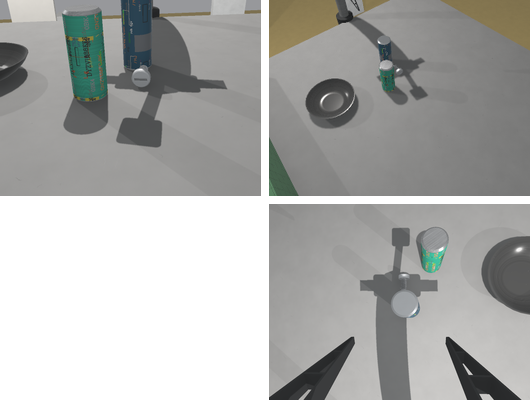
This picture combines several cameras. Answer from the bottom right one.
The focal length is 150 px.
Please estimate how far the can located at (405, 304) lies ahead of the gripper tips along its pointing axis.
A. 0.348 m
B. 0.212 m
C. 0.129 m
D. 0.079 m
C.
Determine, in the wrist camera frame, whether the TCP must shift up or down to point straight at the bolt.
A. down
B. up
B.
How far ahead along the tool axis is the bolt from the TCP?
A. 0.104 m
B. 0.166 m
C. 0.264 m
D. 0.422 m
C.
